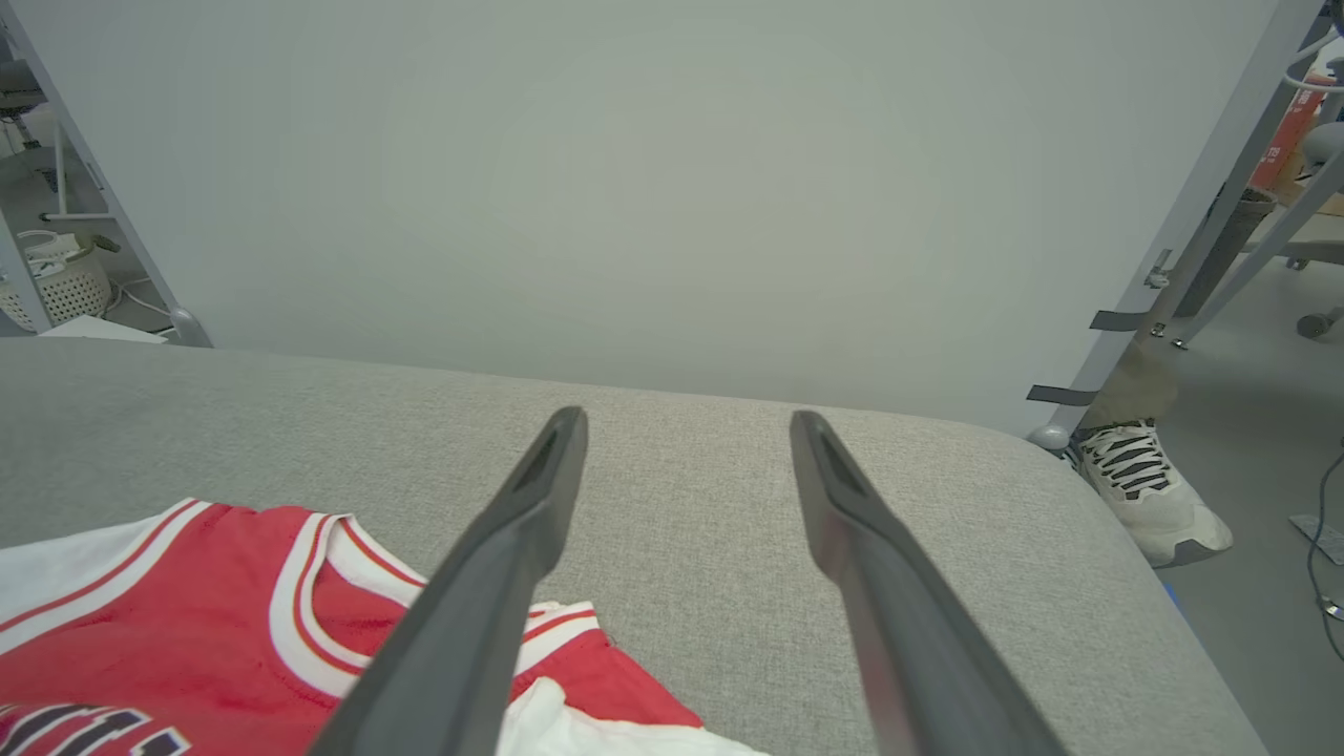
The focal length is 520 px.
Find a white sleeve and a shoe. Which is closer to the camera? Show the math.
White sleeve: pixel (548, 728), depth ≈ 19.1 cm
Shoe: pixel (1178, 531), depth ≈ 54.6 cm
Depths: 19.1 < 54.6
Answer: white sleeve
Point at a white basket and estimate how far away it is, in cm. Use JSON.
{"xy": [90, 287], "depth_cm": 118.8}
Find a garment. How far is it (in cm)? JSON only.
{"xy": [197, 621], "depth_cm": 22.5}
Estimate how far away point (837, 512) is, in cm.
8.0
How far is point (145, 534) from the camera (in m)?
0.260
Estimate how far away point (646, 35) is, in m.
0.412
